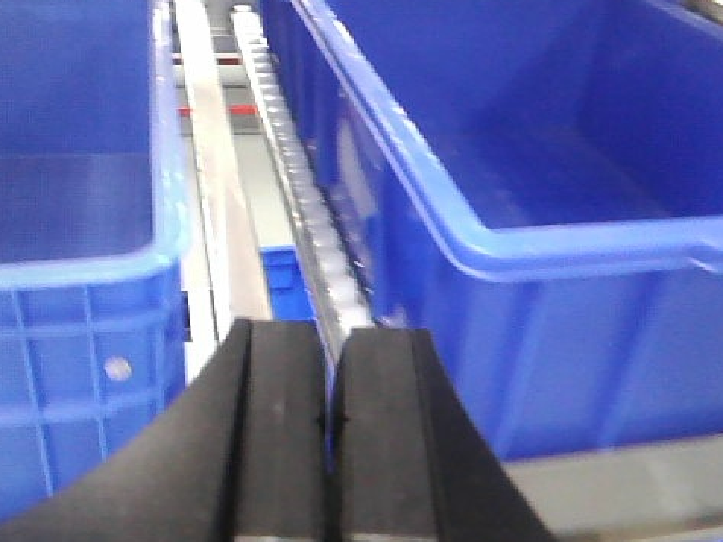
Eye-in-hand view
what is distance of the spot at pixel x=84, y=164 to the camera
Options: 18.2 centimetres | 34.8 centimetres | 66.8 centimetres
66.8 centimetres
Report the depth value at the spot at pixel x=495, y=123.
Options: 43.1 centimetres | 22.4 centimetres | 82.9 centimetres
82.9 centimetres
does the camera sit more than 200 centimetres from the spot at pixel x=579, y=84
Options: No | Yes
No
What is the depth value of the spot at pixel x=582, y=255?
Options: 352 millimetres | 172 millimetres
352 millimetres
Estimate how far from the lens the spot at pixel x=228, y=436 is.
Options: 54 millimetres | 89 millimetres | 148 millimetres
89 millimetres
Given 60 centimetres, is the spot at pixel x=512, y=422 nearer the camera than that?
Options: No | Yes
Yes
